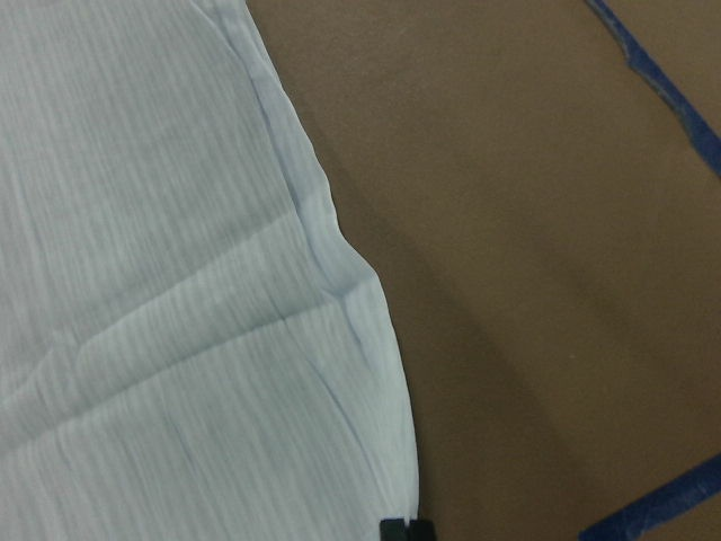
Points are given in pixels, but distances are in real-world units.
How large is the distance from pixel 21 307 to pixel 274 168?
0.128m

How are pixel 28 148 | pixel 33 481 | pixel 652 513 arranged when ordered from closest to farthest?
pixel 652 513 → pixel 33 481 → pixel 28 148

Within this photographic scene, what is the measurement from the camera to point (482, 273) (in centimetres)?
20.3

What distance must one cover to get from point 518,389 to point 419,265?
5.9 cm

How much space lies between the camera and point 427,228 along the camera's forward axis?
0.210m

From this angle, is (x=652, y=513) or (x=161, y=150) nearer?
(x=652, y=513)

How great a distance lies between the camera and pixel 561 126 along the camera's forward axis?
0.210 metres

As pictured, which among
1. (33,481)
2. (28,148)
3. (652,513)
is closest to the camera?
(652,513)

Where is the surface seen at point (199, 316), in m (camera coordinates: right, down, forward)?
(-0.067, 0.020, 0.216)

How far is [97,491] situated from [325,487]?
93 mm

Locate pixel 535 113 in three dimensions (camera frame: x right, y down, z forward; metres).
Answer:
(0.071, -0.064, 0.213)

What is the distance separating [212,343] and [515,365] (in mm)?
120

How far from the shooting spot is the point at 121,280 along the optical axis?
8.92 inches

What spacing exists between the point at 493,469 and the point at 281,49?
19.9cm

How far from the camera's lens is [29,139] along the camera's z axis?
251 mm

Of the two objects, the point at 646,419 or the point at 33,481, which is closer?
the point at 646,419

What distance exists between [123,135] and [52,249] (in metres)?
0.061

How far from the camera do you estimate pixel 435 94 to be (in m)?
0.222

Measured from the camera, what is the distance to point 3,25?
0.880ft

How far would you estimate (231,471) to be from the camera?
201 mm

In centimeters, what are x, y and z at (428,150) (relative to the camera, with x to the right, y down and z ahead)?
(2.8, -4.9, 21.7)

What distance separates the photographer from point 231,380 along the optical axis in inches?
8.21

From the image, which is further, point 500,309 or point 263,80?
point 263,80
